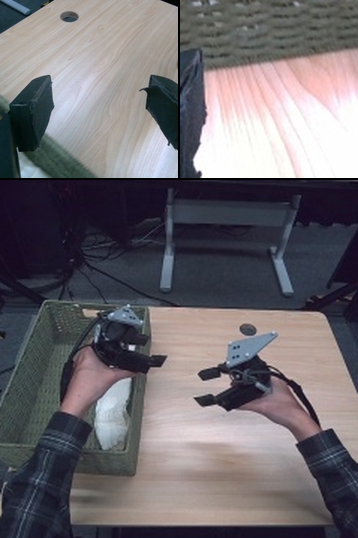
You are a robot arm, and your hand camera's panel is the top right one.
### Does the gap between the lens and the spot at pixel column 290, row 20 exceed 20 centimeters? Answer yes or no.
Yes.

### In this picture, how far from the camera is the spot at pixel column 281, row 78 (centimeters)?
28.2 centimeters.

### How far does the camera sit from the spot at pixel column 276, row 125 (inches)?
10.3 inches.

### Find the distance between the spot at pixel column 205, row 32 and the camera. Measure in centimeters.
25.2 centimeters.

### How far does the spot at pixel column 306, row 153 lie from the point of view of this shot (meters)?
0.252 meters.

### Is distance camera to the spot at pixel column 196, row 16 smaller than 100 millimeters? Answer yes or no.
No.

